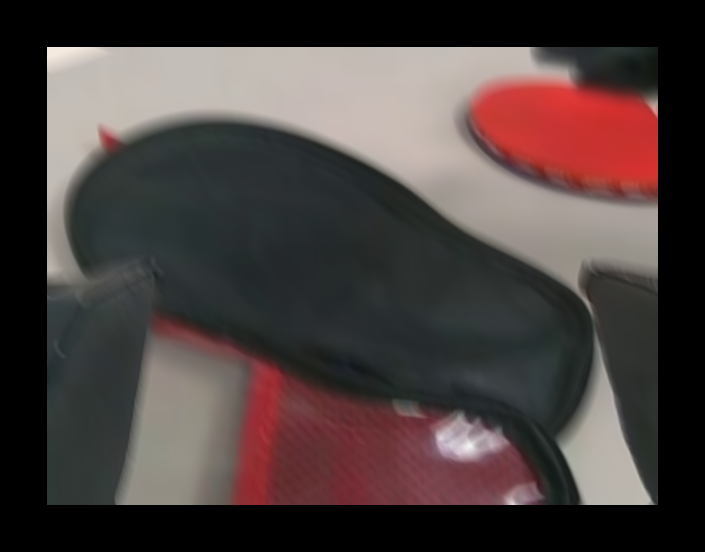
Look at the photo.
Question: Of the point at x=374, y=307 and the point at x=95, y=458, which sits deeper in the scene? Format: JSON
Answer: {"estimate": "point at x=374, y=307"}

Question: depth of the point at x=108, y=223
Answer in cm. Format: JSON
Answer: {"estimate_cm": 32.2}

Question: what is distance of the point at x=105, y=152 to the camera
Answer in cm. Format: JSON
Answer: {"estimate_cm": 36.9}

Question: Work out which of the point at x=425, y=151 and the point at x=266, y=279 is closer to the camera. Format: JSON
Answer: {"estimate": "point at x=266, y=279"}

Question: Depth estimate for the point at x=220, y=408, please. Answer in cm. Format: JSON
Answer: {"estimate_cm": 25.9}

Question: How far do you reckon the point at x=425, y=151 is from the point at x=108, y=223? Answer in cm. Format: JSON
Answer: {"estimate_cm": 21.8}

